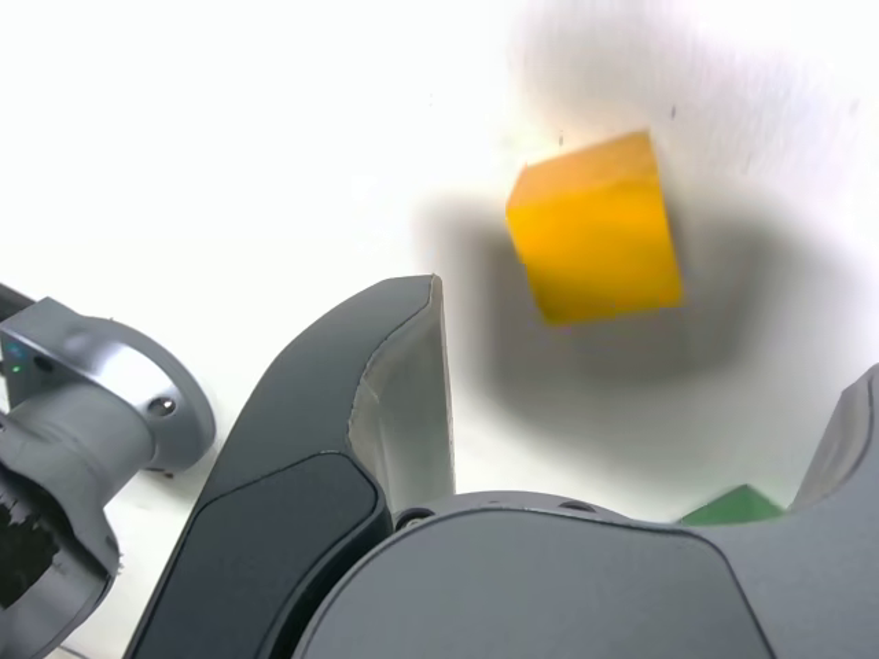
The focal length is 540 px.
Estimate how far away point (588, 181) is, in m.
0.14
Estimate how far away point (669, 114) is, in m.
0.16
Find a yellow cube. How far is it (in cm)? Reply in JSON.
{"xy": [587, 223], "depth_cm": 14.3}
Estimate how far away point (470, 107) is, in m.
0.17
